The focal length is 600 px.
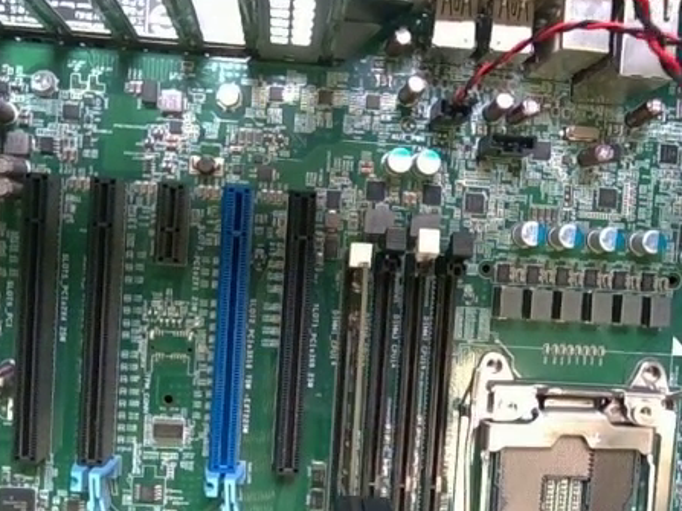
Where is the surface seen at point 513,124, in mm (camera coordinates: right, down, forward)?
(58, -44, 206)

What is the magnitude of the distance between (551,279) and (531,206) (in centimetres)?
2.6

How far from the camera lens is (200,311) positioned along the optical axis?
0.195 m

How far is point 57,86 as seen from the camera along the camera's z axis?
0.191 m

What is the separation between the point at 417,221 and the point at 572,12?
75mm

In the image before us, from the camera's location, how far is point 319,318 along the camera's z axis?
0.653 ft

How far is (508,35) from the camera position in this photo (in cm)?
19.1

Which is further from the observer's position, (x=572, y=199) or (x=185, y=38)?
(x=572, y=199)

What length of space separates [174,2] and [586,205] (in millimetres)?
146

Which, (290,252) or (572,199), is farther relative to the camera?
(572,199)

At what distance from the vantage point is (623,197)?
0.691 ft

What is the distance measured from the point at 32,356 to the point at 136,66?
98 millimetres

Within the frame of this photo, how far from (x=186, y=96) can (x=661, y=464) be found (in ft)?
0.672

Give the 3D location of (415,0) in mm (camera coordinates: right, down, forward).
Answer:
(22, -74, 180)

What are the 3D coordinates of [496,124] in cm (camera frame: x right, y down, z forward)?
(5.2, -4.4, 20.6)

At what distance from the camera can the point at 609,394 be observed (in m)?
0.205

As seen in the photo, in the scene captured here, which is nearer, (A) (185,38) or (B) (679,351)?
(A) (185,38)

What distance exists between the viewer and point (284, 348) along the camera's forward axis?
0.611 feet

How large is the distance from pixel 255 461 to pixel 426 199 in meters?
0.105

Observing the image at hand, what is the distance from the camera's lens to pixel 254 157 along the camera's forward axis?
197 millimetres

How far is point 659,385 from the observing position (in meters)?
0.211
